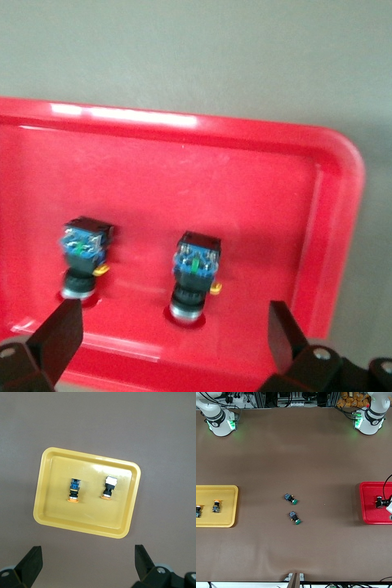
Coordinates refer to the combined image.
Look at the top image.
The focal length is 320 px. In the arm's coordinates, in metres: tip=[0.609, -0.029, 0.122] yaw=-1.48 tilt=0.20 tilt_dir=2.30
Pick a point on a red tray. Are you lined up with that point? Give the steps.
Red tray: at (258, 188)
Where the gripper would land: (199, 255)
Error right in the image: about 0.046 m
Error up in the image: about 0.049 m
Image right, in the arm's axes = (cos(yaw), sin(yaw)) = (cos(-1.48), sin(-1.48)) = (0.091, -0.996)
Image up, in the arm's axes = (-sin(yaw), cos(yaw)) = (0.996, 0.091)
Move = error right * image right + error up * image up = 0.046 * (0.091, -0.996) + 0.049 * (0.996, 0.091) = (0.053, -0.041) m
Goal = tip + move = (0.609, -0.029) + (0.053, -0.041) = (0.662, -0.070) m
Distance to move = sqrt(0.053^2 + (-0.041)^2) = 0.067 m
Lined up (within 0.02 m)? 0.067 >= 0.02, so no
